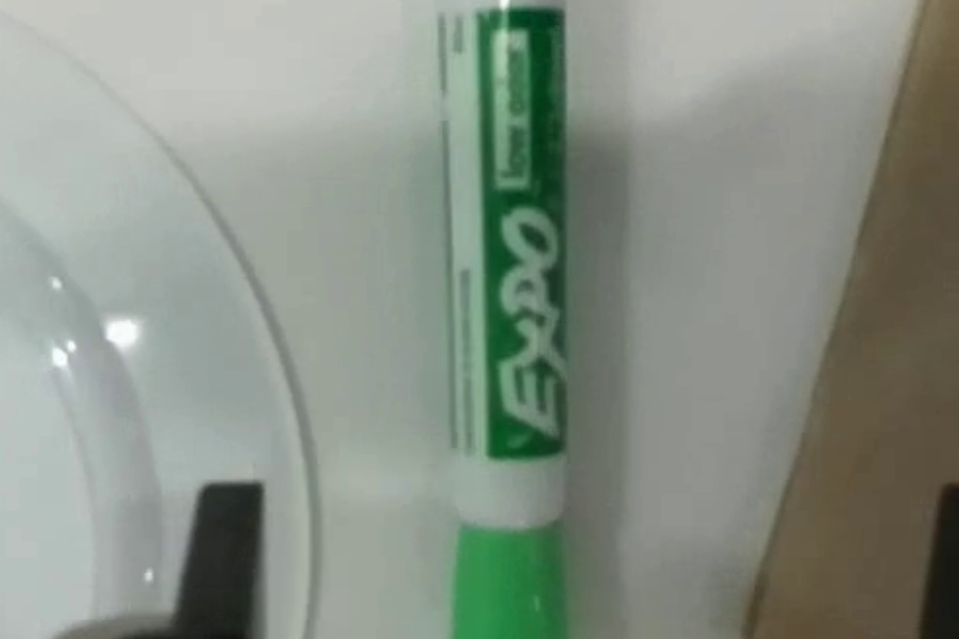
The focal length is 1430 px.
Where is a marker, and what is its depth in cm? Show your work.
Location: (505, 269)
Edge pixels: (449, 290), (566, 290)
Size in pixels = 566 - 449 = 117 px
True size: about 1.7 cm
Depth = focal length * true size / size in pixels = 1430 * 1.7 / 117 = 20.8 cm
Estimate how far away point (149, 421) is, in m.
0.225
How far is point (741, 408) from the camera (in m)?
0.214
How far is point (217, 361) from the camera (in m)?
0.223
